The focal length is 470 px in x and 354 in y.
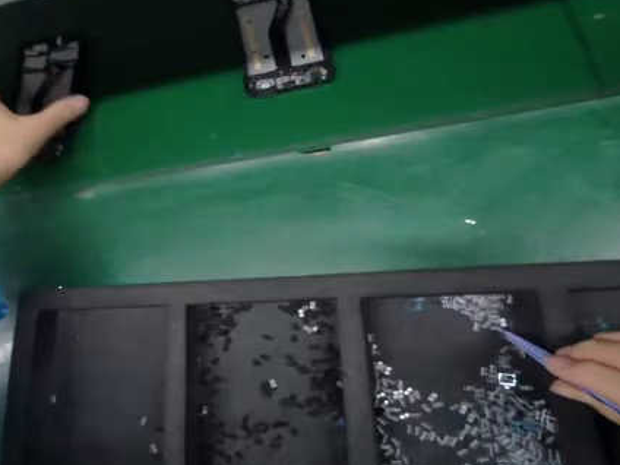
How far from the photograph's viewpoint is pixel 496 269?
0.285 metres

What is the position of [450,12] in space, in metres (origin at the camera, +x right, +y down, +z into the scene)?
(0.111, -0.232, 0.372)

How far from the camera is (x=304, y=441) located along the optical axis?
300mm

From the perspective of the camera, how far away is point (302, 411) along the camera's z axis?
30.5 centimetres

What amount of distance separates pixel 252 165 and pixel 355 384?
221 mm

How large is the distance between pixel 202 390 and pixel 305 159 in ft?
0.763

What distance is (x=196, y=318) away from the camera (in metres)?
0.333

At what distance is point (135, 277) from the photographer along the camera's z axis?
359 millimetres

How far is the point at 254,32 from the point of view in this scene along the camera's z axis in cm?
39.8

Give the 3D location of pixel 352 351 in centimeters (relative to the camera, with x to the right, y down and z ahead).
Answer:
(2.5, 9.6, 28.7)

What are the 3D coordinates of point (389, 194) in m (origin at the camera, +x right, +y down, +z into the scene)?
(0.056, -0.036, 0.337)

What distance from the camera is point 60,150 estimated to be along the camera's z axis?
0.411m

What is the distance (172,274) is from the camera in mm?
353

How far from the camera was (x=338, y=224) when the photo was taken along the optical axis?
339 mm
